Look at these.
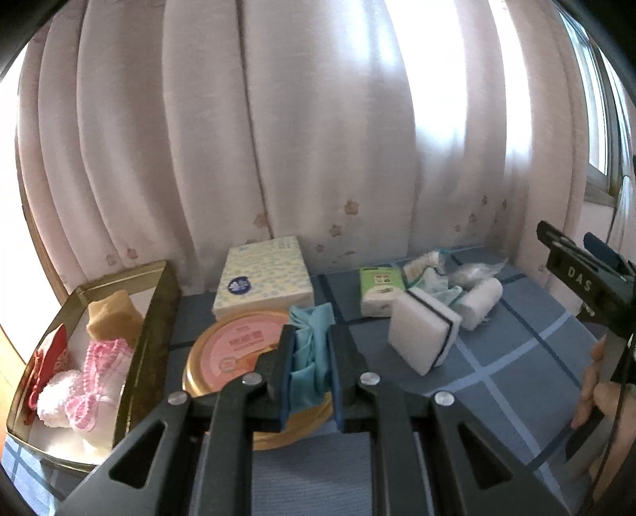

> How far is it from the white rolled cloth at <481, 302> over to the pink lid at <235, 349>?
I'd say 231 mm.
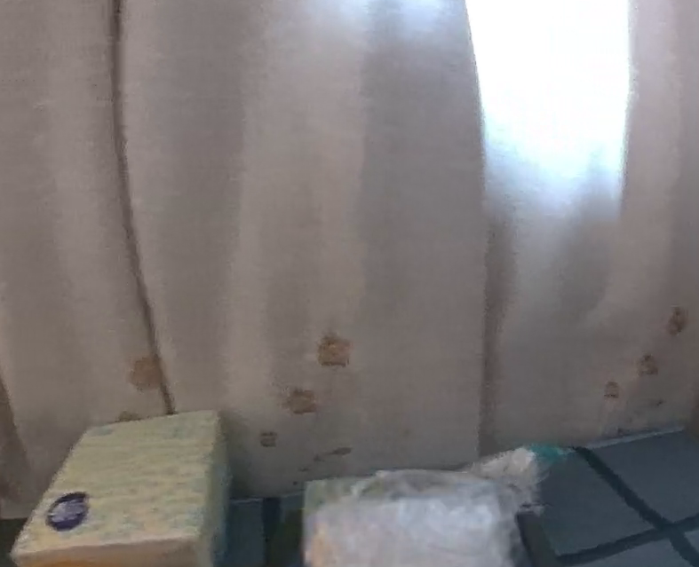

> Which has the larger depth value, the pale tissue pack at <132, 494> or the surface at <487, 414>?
The surface at <487, 414> is the farther one.
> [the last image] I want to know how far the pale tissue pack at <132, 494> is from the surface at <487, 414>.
Close to 217 mm.
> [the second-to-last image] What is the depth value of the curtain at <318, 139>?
That's 240 mm.
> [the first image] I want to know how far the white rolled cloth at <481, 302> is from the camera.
Depth: 201 mm.
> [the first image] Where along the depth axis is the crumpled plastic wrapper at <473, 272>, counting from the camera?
Its depth is about 226 mm.
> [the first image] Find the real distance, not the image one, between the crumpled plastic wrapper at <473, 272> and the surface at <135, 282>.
I'd say 441 mm.
